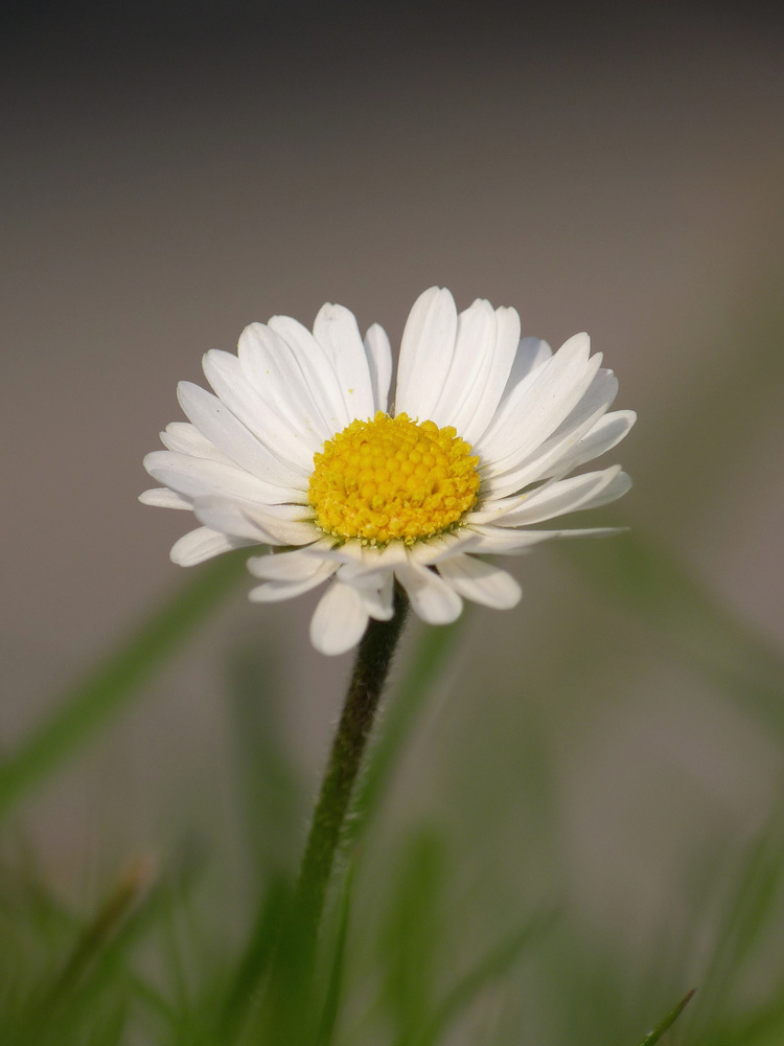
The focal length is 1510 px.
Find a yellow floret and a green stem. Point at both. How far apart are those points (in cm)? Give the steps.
Yellow floret: at (392, 480), depth ≈ 7.2 cm
Green stem: at (345, 762), depth ≈ 6.5 cm
Difference across the image ≈ 1.2 cm
Depth difference = 7.2 − 6.5 = 0.7 cm
Straight-line distance = √(difference across the image² + depth difference²) = √(1.2² + 0.7²) = 1.4 cm
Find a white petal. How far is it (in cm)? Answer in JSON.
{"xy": [530, 538], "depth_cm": 6.3}
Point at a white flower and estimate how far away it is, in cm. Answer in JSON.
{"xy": [388, 459], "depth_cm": 7.3}
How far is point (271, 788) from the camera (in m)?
0.083
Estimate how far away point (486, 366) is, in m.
0.077
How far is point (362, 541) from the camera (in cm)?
7.1
